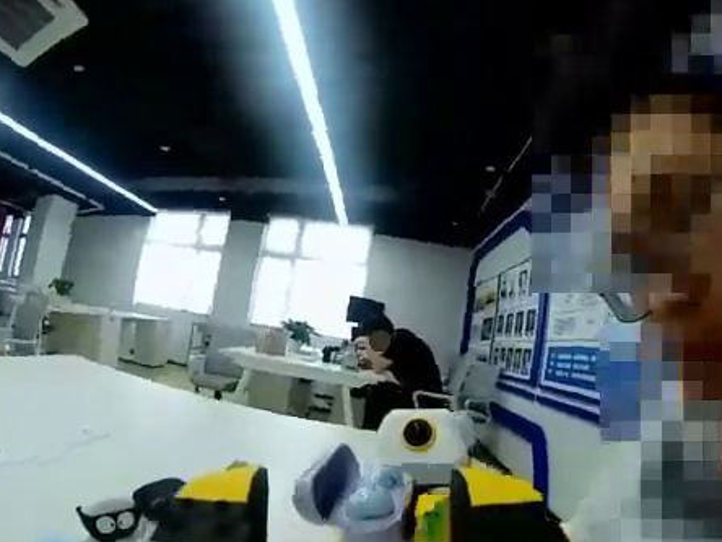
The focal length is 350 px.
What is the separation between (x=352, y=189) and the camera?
4168mm

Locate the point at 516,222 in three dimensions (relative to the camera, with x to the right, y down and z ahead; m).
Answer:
(1.687, -0.564, 3.459)

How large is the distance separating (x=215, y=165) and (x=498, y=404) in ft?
13.472

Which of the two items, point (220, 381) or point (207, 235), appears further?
point (207, 235)

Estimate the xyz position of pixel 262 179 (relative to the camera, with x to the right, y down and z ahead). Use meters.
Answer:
(-1.232, -1.171, 4.123)

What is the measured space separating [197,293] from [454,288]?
13.173 ft

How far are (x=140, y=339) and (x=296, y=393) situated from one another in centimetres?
287.2

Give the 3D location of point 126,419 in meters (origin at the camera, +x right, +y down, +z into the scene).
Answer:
(-0.445, 0.265, 0.489)

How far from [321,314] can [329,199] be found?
1.675 metres

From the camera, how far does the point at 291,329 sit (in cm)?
308.5

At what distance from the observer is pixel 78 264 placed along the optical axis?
4.973m

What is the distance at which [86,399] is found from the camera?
508 millimetres

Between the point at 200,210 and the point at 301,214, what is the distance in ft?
5.911

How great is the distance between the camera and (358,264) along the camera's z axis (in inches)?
203.90

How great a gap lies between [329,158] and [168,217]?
378.8 cm

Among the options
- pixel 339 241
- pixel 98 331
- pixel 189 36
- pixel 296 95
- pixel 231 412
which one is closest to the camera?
pixel 231 412

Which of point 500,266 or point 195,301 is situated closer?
point 500,266

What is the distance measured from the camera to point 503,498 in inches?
2.94

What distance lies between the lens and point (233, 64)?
2.160 metres

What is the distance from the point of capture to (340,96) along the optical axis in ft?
8.474

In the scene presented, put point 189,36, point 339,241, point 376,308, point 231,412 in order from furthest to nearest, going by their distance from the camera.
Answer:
1. point 339,241
2. point 376,308
3. point 189,36
4. point 231,412

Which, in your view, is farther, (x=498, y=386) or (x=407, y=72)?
(x=498, y=386)

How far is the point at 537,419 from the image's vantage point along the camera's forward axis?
86.20 inches
